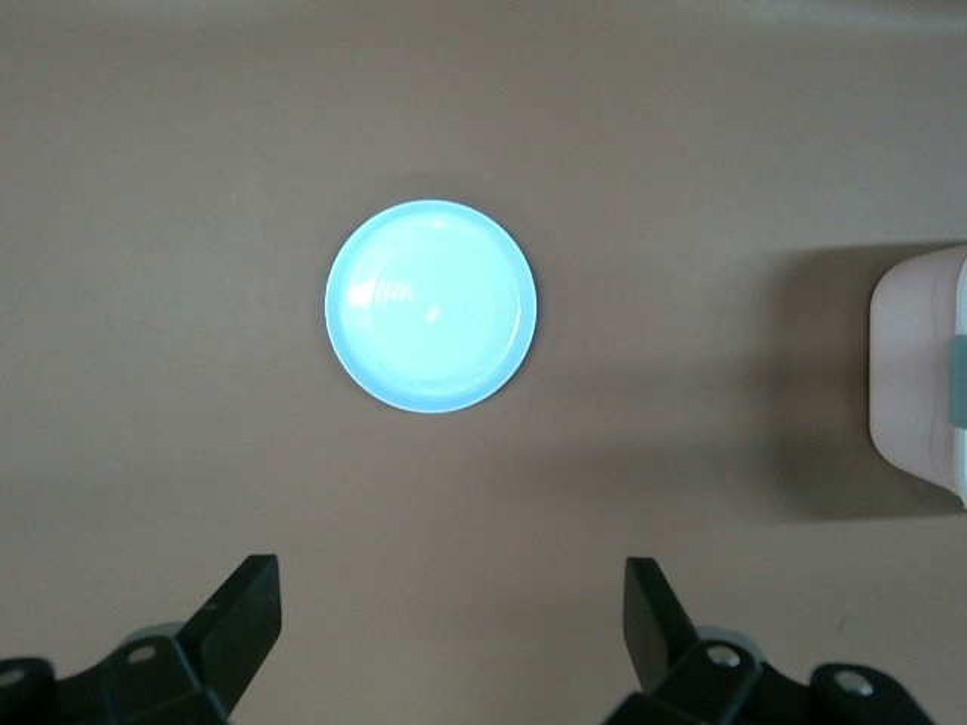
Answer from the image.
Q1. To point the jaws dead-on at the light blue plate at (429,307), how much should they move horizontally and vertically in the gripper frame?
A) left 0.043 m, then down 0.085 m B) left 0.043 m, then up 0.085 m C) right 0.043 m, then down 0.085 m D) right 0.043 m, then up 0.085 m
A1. B)

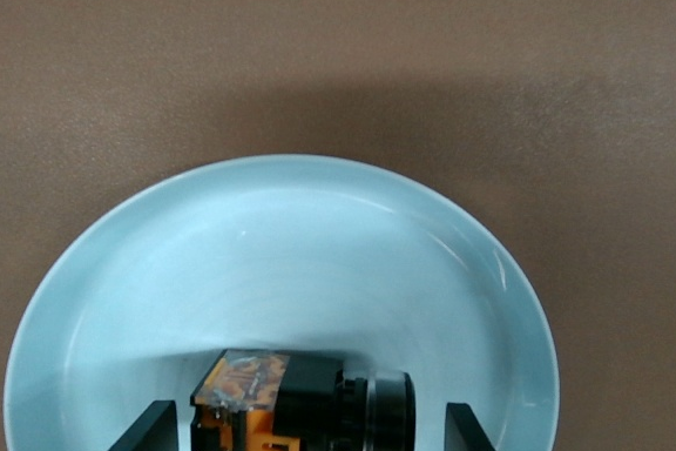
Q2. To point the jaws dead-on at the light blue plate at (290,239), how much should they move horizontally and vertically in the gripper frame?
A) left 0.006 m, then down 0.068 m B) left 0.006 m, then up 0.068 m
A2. B)

